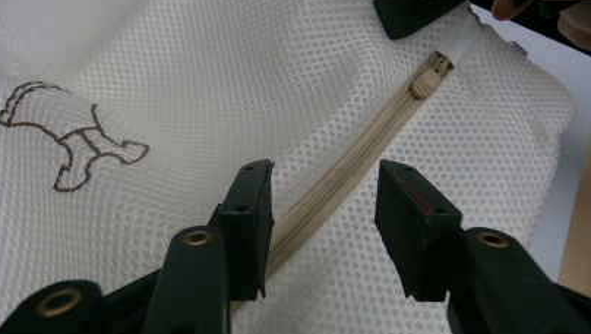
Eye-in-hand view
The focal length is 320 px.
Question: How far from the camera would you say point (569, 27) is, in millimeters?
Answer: 180 millimeters

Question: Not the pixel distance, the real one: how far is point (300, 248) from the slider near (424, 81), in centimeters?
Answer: 11.6 centimeters

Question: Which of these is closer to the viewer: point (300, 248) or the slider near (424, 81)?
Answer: Point (300, 248)

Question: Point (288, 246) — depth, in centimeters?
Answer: 14.3 centimeters

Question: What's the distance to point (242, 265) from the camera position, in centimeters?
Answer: 7.8 centimeters

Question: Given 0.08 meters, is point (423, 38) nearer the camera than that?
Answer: No

